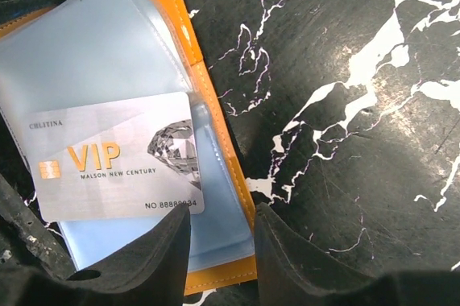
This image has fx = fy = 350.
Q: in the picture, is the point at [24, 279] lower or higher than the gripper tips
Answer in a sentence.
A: The point at [24, 279] is lower in the picture.
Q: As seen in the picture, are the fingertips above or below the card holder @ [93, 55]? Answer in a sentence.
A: In the picture, the fingertips are below the card holder @ [93, 55].
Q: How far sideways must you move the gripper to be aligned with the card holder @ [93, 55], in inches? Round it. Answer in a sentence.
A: To line the gripper up with the card holder @ [93, 55], it needs to move 2 in left.
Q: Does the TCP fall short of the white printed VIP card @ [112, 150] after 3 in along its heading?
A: No.
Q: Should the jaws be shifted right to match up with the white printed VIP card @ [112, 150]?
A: No.
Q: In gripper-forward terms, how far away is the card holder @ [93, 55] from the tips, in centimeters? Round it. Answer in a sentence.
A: The along-axis distance from the fingertips to the card holder @ [93, 55] works out to 5 cm.
